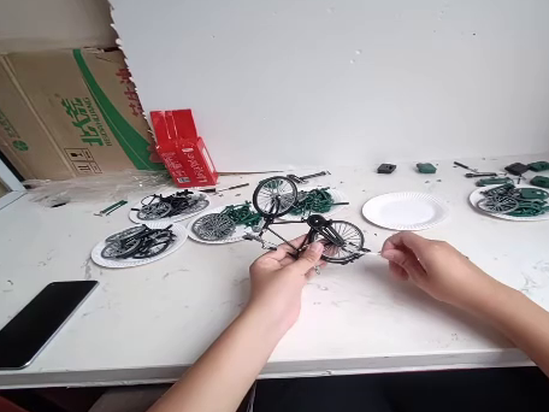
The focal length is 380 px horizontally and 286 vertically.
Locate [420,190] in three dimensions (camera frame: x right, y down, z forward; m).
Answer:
(0.287, -0.039, 0.704)

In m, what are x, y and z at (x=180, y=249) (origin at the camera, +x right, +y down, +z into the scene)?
(-0.148, 0.096, 0.651)

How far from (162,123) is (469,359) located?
75.4 centimetres

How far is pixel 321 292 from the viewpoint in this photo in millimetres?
491

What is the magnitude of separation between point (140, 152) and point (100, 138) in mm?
90

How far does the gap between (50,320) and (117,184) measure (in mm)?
383

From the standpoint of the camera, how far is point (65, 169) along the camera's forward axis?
0.997 metres

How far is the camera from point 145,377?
457 millimetres

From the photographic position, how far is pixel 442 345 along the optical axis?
0.376 metres

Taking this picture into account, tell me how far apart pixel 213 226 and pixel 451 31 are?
99.7 cm

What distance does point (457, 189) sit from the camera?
26.88 inches

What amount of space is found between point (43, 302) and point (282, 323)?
1.234ft

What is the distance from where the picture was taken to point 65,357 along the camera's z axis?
0.476 meters

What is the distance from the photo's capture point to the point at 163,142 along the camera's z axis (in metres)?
0.825

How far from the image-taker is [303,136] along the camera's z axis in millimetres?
949

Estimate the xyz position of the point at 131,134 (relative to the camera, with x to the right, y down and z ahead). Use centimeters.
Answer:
(-29.6, -20.3, 87.9)

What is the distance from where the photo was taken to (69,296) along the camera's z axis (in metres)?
0.591

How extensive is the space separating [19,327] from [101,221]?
31.3 cm
